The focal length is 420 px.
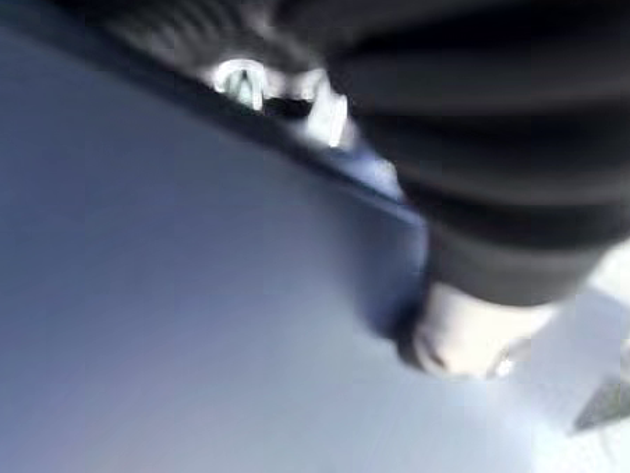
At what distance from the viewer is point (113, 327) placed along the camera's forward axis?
60mm

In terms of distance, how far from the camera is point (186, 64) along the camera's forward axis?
0.085 metres

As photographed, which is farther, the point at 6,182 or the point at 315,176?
the point at 315,176

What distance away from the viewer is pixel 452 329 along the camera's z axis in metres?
0.090

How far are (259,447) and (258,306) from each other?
30 mm

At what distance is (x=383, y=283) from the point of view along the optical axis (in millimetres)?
91

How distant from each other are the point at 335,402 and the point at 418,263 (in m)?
0.036

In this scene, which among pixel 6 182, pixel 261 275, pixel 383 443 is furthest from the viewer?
pixel 383 443

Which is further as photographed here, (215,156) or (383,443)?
(383,443)

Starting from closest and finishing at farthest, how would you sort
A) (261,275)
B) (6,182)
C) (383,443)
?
(6,182) → (261,275) → (383,443)

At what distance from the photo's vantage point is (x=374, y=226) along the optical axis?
0.085 m

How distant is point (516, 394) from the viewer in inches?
6.97

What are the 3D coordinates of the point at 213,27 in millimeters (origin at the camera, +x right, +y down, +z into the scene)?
(-18, -36, 75)

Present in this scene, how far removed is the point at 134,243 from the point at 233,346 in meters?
0.026

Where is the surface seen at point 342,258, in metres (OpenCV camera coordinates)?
(0.005, 0.004, 0.082)

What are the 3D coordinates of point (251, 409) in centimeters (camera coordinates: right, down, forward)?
(-1.2, 3.3, 7.7)

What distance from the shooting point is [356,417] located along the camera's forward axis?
96mm

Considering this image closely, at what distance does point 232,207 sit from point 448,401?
0.295 ft

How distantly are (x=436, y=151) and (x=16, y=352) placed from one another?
63 millimetres

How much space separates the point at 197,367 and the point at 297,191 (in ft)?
0.114

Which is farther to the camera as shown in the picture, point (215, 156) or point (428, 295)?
point (428, 295)

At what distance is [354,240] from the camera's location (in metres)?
0.083

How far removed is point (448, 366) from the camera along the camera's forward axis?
101mm
